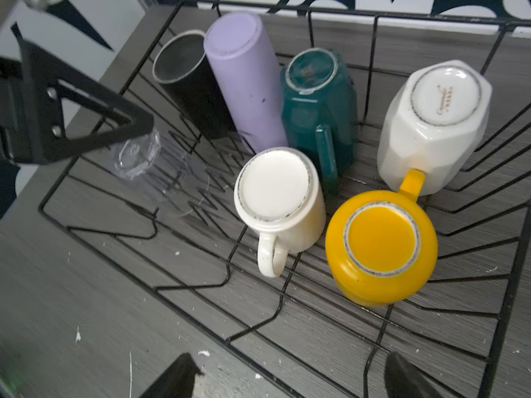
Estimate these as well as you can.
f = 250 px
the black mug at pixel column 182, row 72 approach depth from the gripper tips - 27.3cm
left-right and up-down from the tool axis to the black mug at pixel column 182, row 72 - 12.2cm to the left, 10.4cm up
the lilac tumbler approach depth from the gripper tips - 20.8cm
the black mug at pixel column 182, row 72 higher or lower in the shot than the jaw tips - higher
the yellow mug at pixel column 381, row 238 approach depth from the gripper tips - 9.0cm
